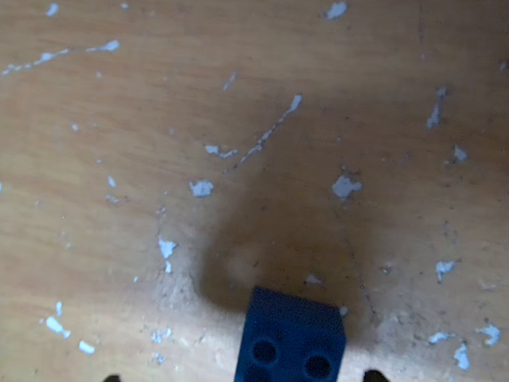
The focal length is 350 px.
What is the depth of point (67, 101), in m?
0.128
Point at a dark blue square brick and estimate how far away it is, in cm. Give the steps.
Pixel: (292, 350)
Edges: (240, 348), (338, 371)
Span in pixels = √((338 - 240)² + (371 - 348)²) = 101 px
Actual span ≈ 3.0 cm
Distance from the camera = focal length · actual span / span in pixels = 350 · 3.0 / 101 = 10.4 cm
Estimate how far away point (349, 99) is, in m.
0.113
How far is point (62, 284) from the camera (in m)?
0.139
